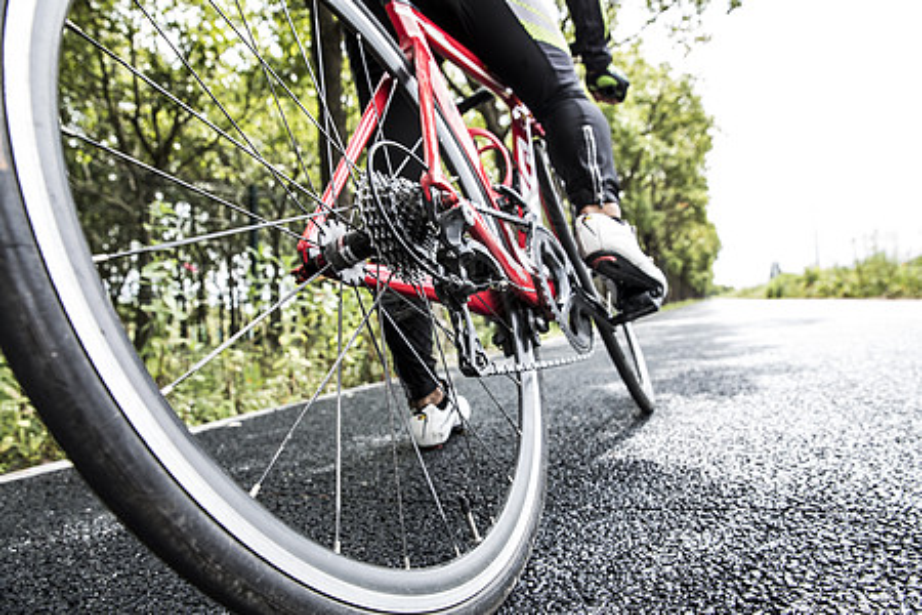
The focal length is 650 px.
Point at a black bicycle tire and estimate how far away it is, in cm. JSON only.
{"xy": [605, 331], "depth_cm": 140.3}
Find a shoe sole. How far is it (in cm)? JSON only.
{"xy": [623, 273], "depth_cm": 117.7}
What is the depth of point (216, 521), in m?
0.493
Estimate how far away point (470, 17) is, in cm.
107.0
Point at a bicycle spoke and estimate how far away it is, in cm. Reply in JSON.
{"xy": [175, 179], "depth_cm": 66.6}
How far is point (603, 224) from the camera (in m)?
1.140
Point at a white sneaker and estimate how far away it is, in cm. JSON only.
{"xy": [617, 253], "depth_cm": 114.0}
